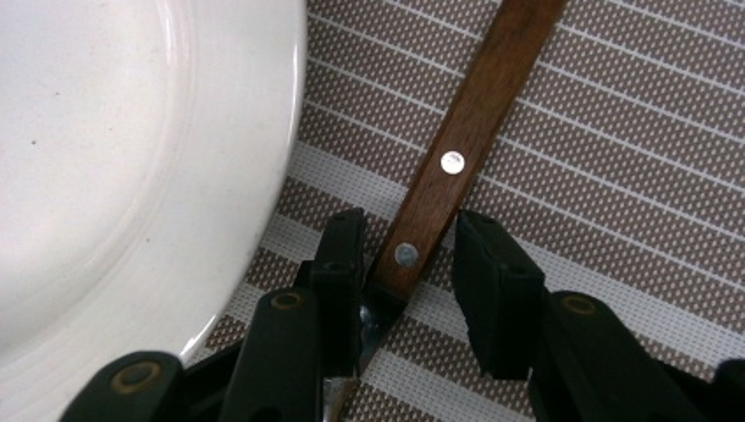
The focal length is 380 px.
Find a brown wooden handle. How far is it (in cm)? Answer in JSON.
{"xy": [519, 32], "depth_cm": 10.0}
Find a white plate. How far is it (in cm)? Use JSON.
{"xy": [151, 85], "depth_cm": 11.6}
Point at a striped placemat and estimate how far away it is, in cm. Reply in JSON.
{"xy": [612, 181], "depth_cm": 11.5}
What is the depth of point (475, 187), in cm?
11.8
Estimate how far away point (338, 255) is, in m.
0.073
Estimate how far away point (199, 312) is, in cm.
8.6
